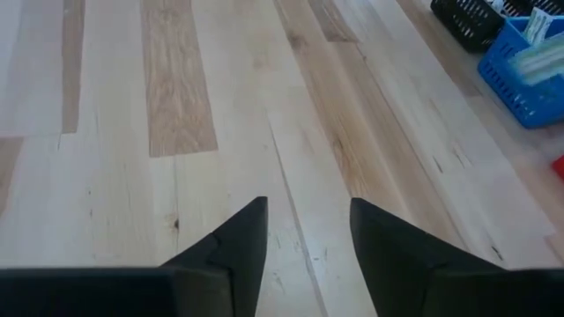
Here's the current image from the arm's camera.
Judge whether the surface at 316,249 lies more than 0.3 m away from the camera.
Nope.
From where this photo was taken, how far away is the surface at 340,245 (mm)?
193 mm.
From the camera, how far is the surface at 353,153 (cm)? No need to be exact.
23 cm.
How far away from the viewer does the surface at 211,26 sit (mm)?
273 mm.
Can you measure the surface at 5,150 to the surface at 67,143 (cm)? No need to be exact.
3 cm.
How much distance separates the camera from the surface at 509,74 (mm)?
297 mm.
